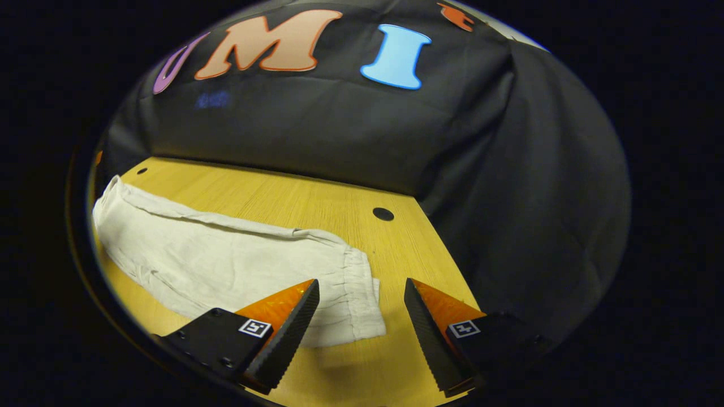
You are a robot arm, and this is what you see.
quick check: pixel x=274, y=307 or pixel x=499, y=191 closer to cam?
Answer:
pixel x=274, y=307
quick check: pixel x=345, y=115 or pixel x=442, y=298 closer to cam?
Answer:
pixel x=442, y=298
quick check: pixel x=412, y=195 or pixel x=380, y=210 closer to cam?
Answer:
pixel x=380, y=210
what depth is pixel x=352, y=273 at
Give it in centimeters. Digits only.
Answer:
24
